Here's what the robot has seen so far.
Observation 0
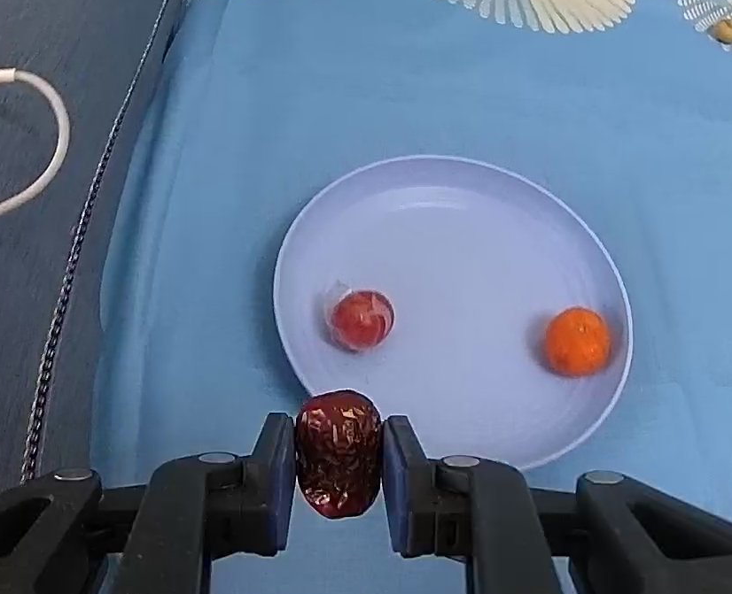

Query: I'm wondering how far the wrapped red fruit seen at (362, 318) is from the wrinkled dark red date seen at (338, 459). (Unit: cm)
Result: The distance is about 19.8 centimetres.
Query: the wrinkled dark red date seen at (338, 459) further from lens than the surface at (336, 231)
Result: nope
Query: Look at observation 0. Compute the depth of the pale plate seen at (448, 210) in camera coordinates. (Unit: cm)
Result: Depth: 40.0 centimetres.
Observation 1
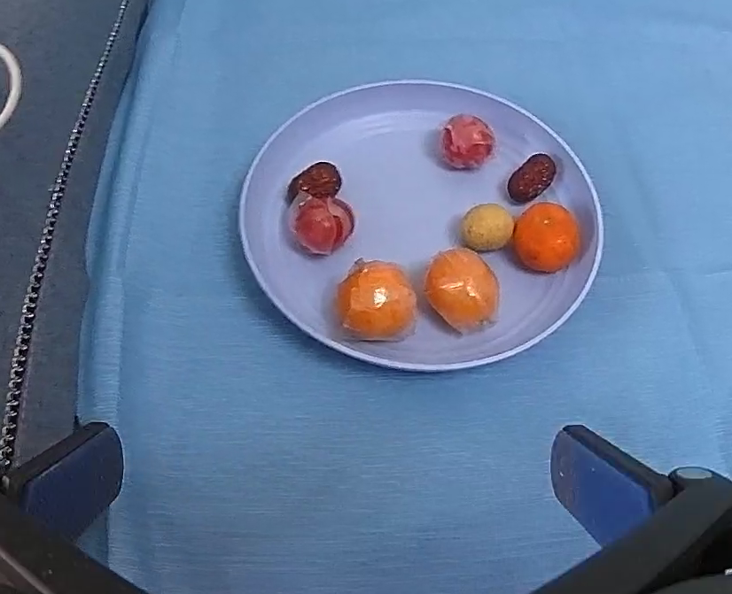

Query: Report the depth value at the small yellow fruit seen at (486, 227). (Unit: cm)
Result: It's roughly 35.2 centimetres from the lens.
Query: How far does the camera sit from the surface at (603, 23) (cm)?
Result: I'd estimate 48.0 centimetres.
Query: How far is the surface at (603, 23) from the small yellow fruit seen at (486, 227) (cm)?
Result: Straight line: 26.0 centimetres.
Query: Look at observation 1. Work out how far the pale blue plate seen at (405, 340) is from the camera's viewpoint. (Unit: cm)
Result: It's roughly 33.3 centimetres from the lens.
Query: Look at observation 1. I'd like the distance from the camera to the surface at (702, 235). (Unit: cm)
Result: Its depth is about 37.1 centimetres.
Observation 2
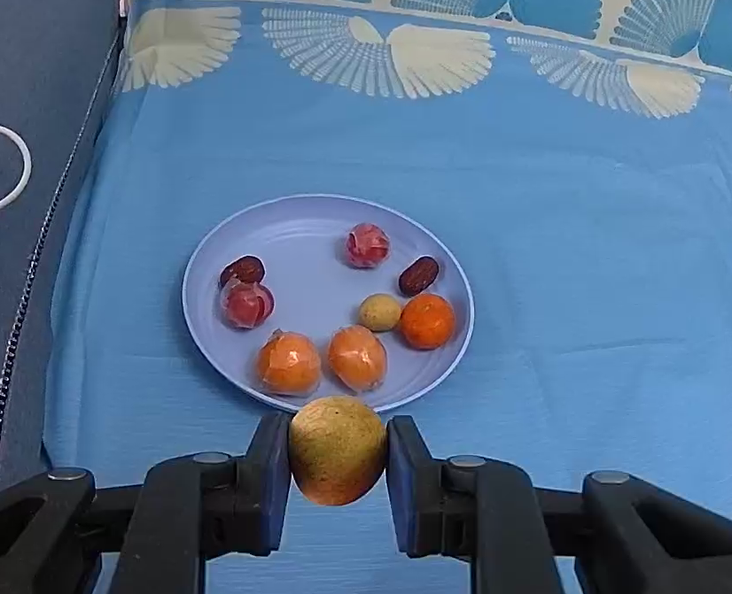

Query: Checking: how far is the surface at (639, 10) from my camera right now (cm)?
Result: It's about 76.9 centimetres away.
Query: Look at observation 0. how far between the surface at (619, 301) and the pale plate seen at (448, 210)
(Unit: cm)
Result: approx 11.8 centimetres
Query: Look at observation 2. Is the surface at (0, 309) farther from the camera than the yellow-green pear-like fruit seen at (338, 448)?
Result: yep
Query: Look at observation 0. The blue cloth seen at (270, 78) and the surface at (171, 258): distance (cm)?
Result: That's roughly 17.4 centimetres.
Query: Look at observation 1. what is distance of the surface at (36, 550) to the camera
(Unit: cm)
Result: The camera is 7.1 centimetres from the surface at (36, 550).
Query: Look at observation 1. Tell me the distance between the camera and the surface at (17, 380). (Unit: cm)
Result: It's 26.8 centimetres away.
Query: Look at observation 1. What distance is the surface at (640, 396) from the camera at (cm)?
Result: Looks like 31.8 centimetres.
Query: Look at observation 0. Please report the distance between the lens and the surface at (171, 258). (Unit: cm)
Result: Estimated at 36.2 centimetres.
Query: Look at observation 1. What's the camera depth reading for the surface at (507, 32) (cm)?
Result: The depth is 47.3 centimetres.
